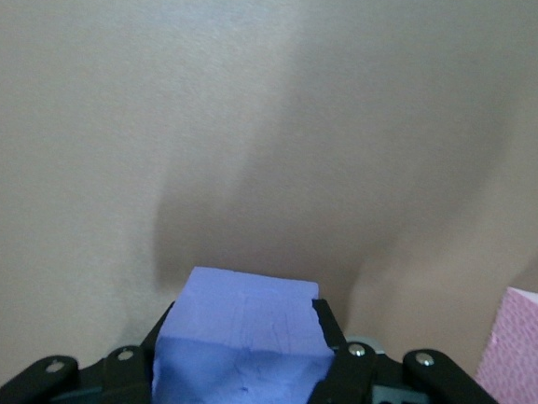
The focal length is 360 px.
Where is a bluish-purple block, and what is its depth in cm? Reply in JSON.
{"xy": [241, 341], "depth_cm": 12.2}
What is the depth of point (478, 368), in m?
0.181
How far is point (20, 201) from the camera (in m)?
0.160
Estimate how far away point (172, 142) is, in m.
0.160
